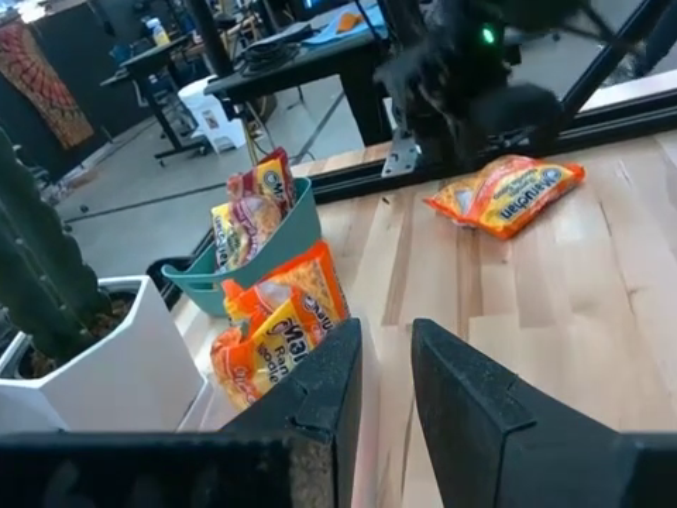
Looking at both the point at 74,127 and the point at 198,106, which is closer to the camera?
the point at 198,106

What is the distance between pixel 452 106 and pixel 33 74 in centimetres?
590.7

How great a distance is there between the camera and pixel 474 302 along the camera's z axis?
0.434m

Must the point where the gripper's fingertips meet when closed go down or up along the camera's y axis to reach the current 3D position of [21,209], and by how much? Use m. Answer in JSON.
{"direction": "up", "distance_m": 0.052}

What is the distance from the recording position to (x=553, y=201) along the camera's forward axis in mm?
514

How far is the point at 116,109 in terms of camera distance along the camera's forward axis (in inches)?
212.70

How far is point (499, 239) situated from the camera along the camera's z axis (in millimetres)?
495

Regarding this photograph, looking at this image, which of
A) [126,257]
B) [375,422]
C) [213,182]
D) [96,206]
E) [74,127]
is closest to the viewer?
[375,422]

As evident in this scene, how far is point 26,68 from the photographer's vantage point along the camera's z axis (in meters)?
4.870

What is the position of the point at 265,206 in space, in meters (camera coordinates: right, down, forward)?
(-0.095, -0.062, 0.602)

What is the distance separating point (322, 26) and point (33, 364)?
1.014 m

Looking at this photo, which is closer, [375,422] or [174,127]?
[375,422]

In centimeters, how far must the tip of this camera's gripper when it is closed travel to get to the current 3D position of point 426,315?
34.6

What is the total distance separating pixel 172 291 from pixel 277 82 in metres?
0.622

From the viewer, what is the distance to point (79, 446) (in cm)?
3.5

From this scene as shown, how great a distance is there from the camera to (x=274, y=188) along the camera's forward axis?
608mm

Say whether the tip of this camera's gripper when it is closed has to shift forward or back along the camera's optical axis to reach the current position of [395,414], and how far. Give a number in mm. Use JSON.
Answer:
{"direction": "forward", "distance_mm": 257}

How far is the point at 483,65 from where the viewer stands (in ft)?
1.269

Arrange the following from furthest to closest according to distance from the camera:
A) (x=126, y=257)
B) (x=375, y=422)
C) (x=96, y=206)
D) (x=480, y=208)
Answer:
(x=96, y=206) → (x=126, y=257) → (x=480, y=208) → (x=375, y=422)

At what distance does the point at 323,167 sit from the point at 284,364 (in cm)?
55.7

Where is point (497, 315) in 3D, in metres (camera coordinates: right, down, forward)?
(0.144, 0.056, 0.412)

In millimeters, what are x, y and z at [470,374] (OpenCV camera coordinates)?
(22, 20, 74)

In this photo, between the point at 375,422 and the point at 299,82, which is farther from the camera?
the point at 299,82

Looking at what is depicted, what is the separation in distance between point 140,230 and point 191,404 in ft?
11.109

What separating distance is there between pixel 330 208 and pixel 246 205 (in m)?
0.144

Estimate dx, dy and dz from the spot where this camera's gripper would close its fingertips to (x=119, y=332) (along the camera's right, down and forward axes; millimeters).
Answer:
(-180, 40, 242)

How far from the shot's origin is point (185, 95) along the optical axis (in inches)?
160.21
